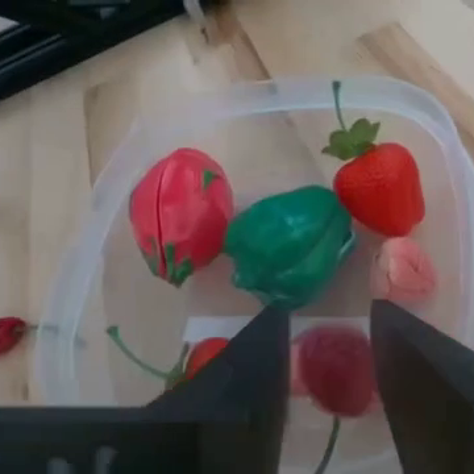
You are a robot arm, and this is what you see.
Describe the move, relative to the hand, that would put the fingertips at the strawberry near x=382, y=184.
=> Estimate: 1.0 in right, 0.6 in up and 3.2 in forward.
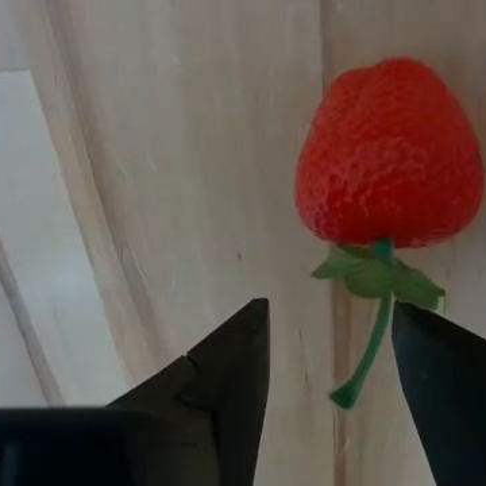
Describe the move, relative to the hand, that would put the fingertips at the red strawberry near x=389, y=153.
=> Estimate: 0.3 in right, 1.7 in up and 0.4 in back.
